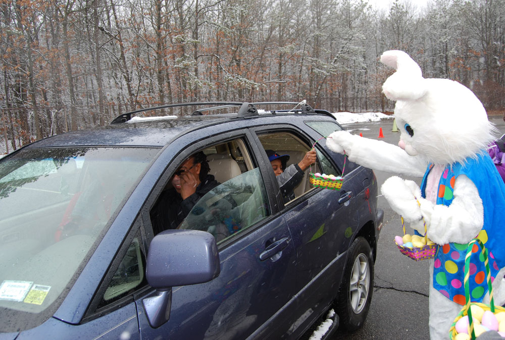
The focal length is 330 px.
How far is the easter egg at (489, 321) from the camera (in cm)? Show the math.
Edges: (489, 310), (489, 329)
Real size: about 7.4 cm
Size in pixels = 329 - 310 = 19 px
Distance from the camera = focal length * real size / size in pixels = 330 * 7.4 / 19 = 128.5 cm
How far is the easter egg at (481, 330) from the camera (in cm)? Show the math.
Edges: (474, 329), (489, 329)
Real size: about 5.7 cm
Size in pixels = 489 - 474 = 15 px
Distance from the camera = focal length * real size / size in pixels = 330 * 5.7 / 15 = 125.4 cm
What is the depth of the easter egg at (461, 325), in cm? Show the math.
Edges: (466, 315), (466, 333)
Real size: about 7.3 cm
Size in pixels = 333 - 315 = 18 px
Distance from the camera = focal length * real size / size in pixels = 330 * 7.3 / 18 = 133.8 cm
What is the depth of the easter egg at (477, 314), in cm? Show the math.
Edges: (470, 306), (483, 313)
Real size: about 6.1 cm
Size in pixels = sqrt((483 - 470)^2 + (313 - 306)^2) = 15 px
Distance from the camera = focal length * real size / size in pixels = 330 * 6.1 / 15 = 134.2 cm
